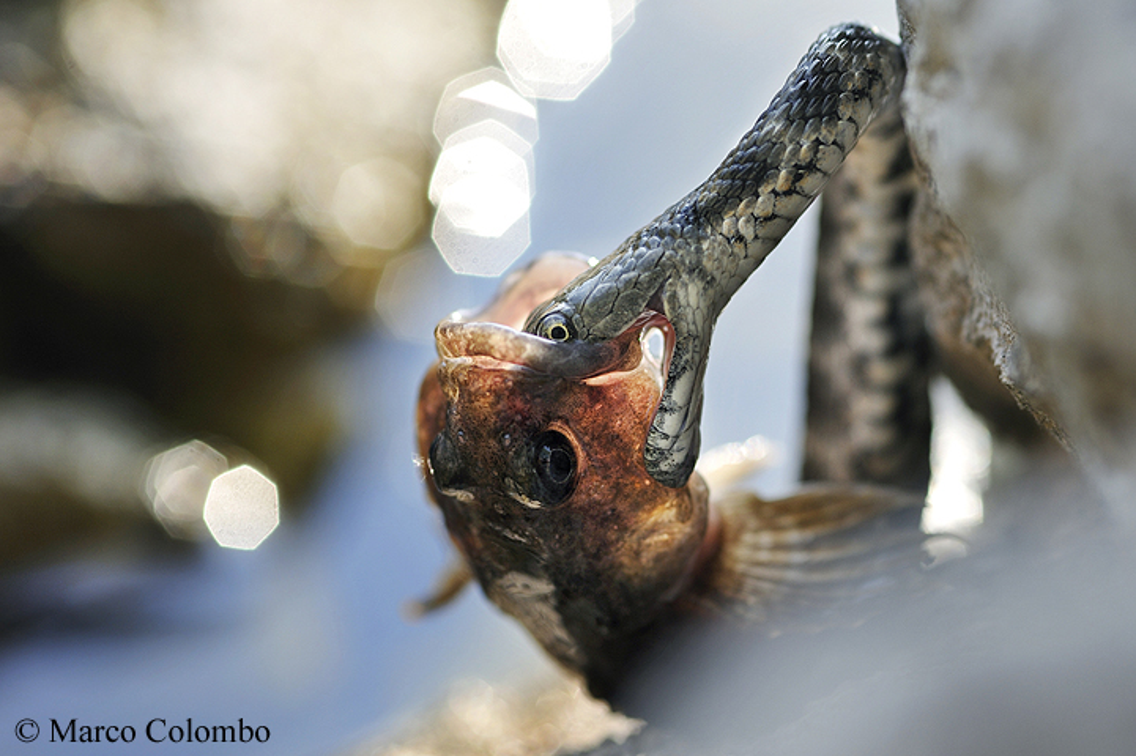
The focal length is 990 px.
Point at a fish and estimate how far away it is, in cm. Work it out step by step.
Position in the image: (601, 500)
Opposite edges: (421, 396), (861, 594)
Apparent size = sqrt((861 - 421)**2 + (594 - 396)**2) = 482 px
True size ~ 5.4 cm
Distance from the camera = focal length * true size / apparent size = 990 * 5.4 / 482 = 11.1 cm
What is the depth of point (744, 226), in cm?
9.9
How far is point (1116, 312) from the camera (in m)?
0.071
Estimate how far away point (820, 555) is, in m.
0.118
